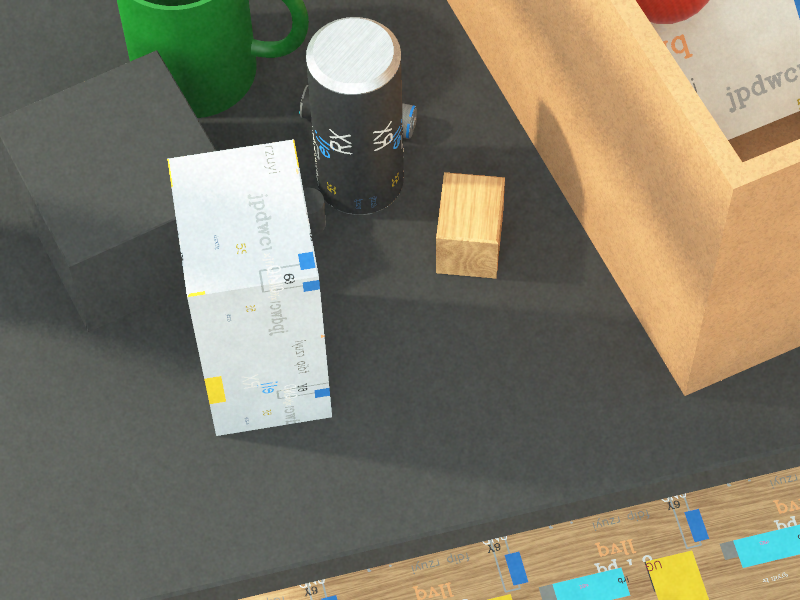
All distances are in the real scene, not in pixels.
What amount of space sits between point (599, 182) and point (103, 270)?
28.7cm

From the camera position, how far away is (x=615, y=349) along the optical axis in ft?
3.923

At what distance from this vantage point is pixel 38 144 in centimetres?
118.0

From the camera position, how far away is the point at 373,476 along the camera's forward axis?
1.158 meters

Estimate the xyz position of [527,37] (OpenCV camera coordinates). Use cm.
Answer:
(7.5, -15.3, 119.7)

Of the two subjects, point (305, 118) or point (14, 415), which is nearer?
point (14, 415)

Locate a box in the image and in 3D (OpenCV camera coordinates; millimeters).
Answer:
(252, 285), at (-74, -7, 1034)

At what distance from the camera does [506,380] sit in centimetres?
118.7

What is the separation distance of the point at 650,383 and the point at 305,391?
0.663ft

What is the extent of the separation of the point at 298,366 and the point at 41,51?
1.064 ft

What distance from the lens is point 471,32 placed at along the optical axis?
1.300 meters

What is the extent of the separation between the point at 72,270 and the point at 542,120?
29.7cm

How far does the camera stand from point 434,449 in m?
1.165

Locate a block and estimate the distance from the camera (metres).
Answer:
(470, 225), 1.189 metres

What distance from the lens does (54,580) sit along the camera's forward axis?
1.129 m

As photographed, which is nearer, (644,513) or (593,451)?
(593,451)

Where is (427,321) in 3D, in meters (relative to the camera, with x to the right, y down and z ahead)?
(0.016, 0.013, 1.207)

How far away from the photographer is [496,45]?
126.1 centimetres

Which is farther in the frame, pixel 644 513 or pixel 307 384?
pixel 644 513
